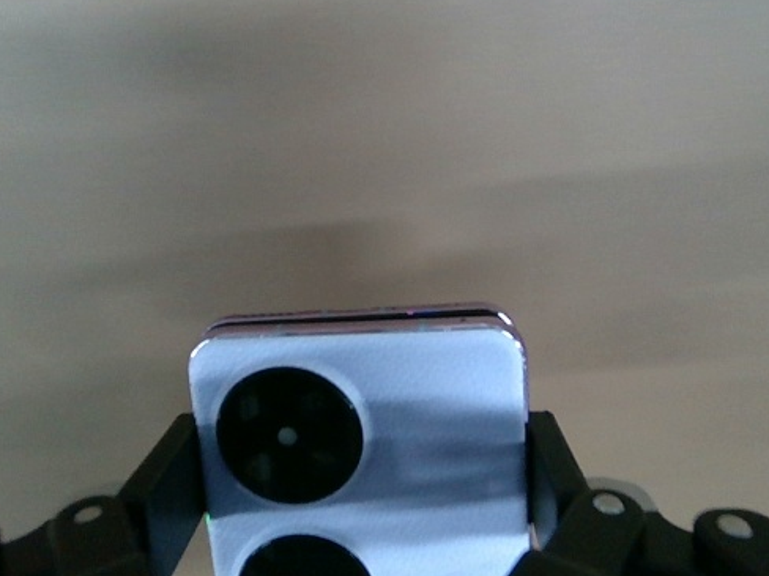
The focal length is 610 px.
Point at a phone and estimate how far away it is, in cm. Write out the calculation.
Location: (363, 433)
Edges: (202, 457), (524, 441)
Apparent size = √((524 - 202)² + (457 - 441)²) = 322 px
Physical size ≈ 7.3 cm
Depth = focal length × physical size / apparent size = 610 × 7.3 / 322 = 13.8 cm
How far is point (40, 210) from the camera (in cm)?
23.2
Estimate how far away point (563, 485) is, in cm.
11.7
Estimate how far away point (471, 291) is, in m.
0.247
